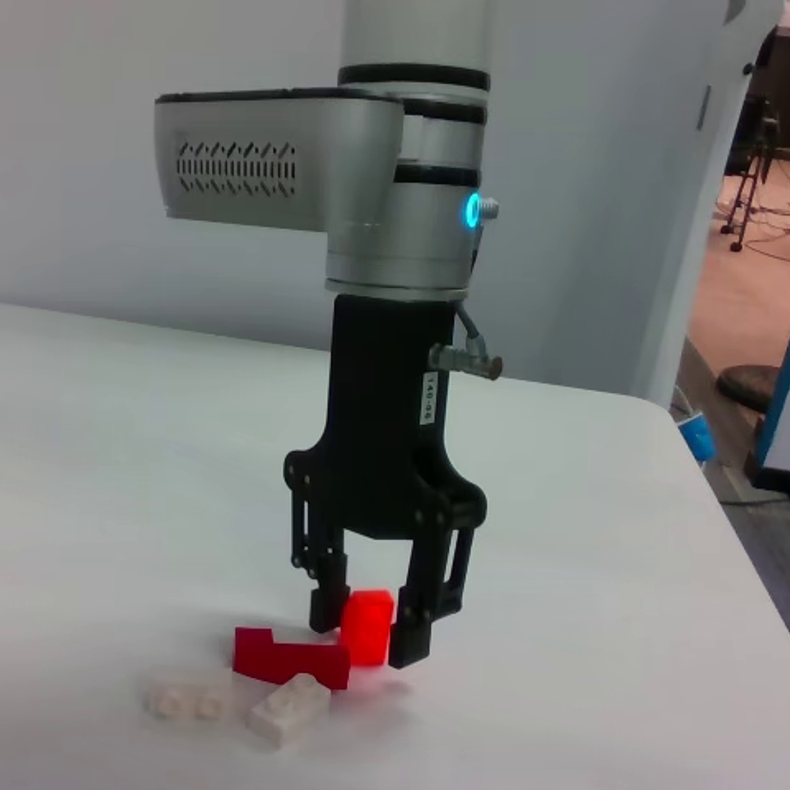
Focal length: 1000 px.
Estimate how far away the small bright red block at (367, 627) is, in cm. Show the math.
Real size: about 3.4 cm
Opposite edges: (367, 590), (367, 667)
Size in the image = 667 - 590 = 77 px
Depth = focal length * real size / size in the image = 1000 * 3.4 / 77 = 44.2 cm
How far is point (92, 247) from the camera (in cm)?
81.4
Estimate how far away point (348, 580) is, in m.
0.489
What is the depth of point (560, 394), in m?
0.757
